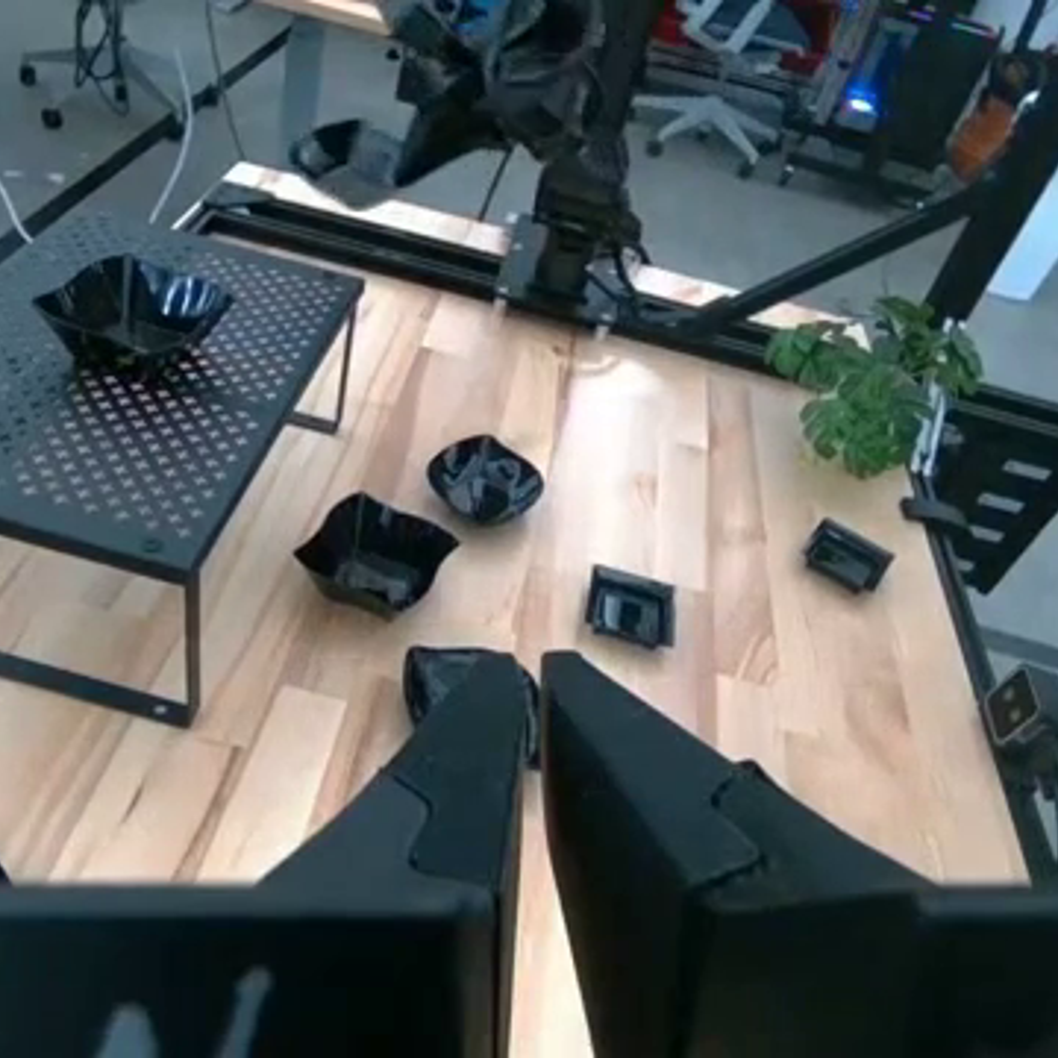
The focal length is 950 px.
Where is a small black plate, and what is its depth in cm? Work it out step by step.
Pixel: (627, 601)
Edges: (589, 596), (671, 619)
Apparent span = sqrt((671 - 589)^2 + (619 - 596)^2) = 85 px
True span ≈ 5.9 cm
Distance = focal length * true span / apparent span = 950 * 5.9 / 85 = 65.9 cm
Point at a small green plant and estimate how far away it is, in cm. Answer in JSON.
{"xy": [868, 412], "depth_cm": 79.9}
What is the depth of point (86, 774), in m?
0.504
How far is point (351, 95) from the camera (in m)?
3.431
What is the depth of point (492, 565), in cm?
68.3
